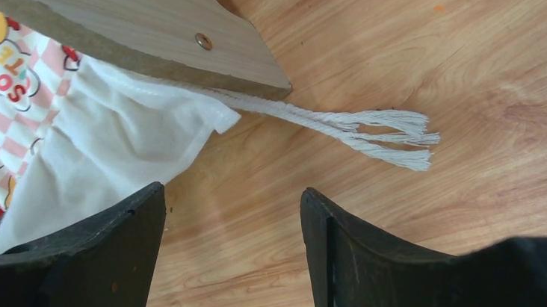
The approach-axis offset between the TCP and the checkered cloth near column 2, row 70 is 0.081 metres.
Seen from the wrist camera, the checkered cloth is offset from the fingertips by 0.144 metres to the left.
